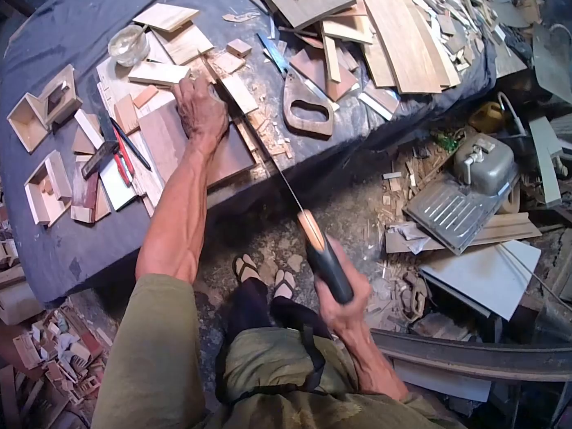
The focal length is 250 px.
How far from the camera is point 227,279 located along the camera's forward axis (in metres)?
1.24

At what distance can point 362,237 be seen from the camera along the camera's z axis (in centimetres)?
131.1

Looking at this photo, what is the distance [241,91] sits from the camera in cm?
41.4

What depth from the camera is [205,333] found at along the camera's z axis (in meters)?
1.22

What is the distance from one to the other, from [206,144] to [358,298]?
1.013ft

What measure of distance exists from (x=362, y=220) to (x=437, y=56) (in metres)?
0.94

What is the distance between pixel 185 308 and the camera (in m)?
0.20

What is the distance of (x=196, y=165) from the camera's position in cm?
32.8

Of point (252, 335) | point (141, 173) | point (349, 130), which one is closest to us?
point (141, 173)

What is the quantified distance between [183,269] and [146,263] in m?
0.04

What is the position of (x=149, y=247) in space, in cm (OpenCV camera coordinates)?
(-14.2, 3.5, 23.5)

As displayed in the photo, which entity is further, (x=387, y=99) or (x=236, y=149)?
(x=387, y=99)

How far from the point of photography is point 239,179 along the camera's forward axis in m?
0.47

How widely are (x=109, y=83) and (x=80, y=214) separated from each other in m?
0.30

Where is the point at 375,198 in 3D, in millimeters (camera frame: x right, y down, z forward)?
(490, -89, 1315)

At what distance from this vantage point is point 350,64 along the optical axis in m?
0.47

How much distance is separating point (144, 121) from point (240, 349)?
0.53m

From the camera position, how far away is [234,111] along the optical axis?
0.42m

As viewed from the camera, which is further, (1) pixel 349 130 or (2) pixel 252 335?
(2) pixel 252 335

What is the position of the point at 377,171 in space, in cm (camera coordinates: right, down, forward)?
(50.9, -23.5, 130.9)

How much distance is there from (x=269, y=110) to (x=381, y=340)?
50.87 inches

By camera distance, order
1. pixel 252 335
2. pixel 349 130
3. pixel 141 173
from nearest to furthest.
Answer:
pixel 141 173 → pixel 349 130 → pixel 252 335
